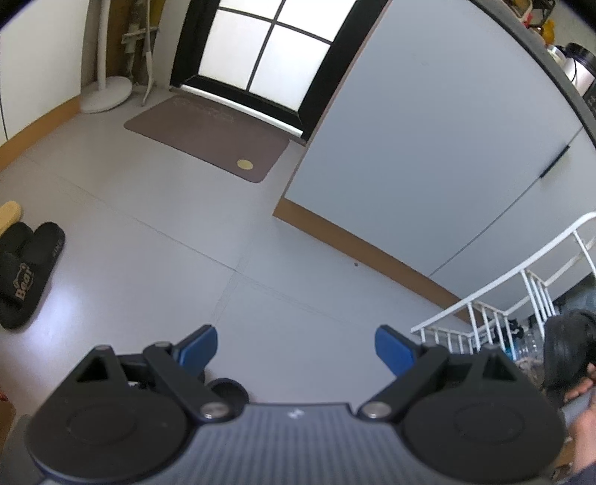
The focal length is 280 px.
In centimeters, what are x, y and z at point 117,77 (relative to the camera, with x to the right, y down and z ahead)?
(-80.0, -83.1, 82.7)

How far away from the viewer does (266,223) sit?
75.9cm

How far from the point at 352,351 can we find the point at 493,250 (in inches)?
18.79

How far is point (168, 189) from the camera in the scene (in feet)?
2.268

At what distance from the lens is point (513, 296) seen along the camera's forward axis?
693 millimetres

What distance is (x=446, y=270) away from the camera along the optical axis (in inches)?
28.37

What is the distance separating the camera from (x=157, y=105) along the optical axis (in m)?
0.903

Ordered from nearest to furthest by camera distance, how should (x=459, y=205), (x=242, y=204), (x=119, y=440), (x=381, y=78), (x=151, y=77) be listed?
(x=119, y=440) → (x=381, y=78) → (x=459, y=205) → (x=242, y=204) → (x=151, y=77)

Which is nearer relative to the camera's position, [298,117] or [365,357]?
[365,357]

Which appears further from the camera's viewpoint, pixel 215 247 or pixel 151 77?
pixel 151 77

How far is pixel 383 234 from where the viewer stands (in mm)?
704

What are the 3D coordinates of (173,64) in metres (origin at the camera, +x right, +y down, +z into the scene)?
(-0.543, -0.885, 0.903)

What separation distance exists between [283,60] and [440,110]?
0.730m

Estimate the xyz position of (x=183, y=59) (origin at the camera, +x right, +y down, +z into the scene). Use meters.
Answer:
(-0.492, -0.890, 0.888)

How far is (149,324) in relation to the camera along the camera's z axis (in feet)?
1.608

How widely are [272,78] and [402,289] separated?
0.934 m

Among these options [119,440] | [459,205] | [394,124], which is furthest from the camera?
[459,205]

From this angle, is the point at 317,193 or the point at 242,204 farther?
the point at 242,204

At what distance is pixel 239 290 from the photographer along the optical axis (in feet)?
2.018

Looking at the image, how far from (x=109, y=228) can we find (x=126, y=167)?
238 millimetres

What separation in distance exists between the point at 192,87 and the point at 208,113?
7.84 inches

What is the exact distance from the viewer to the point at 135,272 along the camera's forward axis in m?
0.534

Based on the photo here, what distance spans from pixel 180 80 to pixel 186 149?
506 millimetres
